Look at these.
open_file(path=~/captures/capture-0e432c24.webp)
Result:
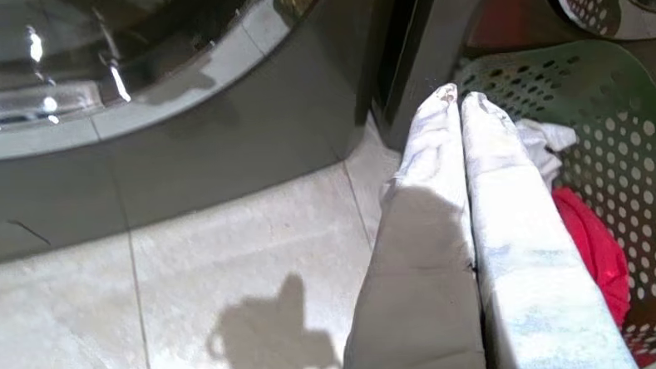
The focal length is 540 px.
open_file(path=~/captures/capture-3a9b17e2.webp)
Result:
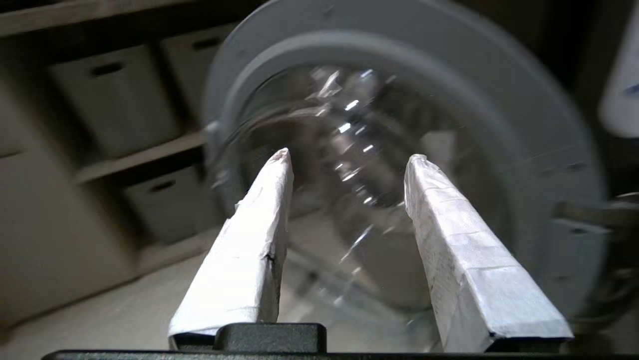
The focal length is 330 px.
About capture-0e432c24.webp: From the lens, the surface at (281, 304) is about eight hundred millimetres away.
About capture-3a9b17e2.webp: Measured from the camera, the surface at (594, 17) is two hundred thirty-four millimetres away.
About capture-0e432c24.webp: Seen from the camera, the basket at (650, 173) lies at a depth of six hundred forty-four millimetres.
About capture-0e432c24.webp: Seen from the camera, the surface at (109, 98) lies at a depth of five hundred nine millimetres.
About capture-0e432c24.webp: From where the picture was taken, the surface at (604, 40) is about six hundred twenty-nine millimetres away.
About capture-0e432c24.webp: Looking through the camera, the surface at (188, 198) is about seven hundred seventy-eight millimetres away.
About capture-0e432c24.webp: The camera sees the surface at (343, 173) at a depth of eight hundred eighty-one millimetres.
